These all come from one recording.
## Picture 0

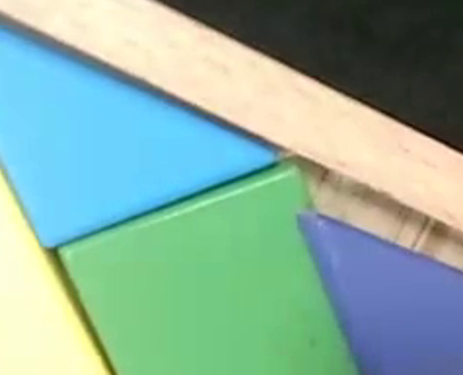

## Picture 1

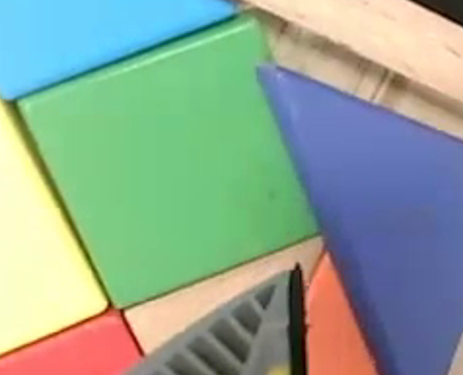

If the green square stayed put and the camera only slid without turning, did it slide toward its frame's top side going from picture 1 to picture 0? yes
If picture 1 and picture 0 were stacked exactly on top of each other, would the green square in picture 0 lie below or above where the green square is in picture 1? below
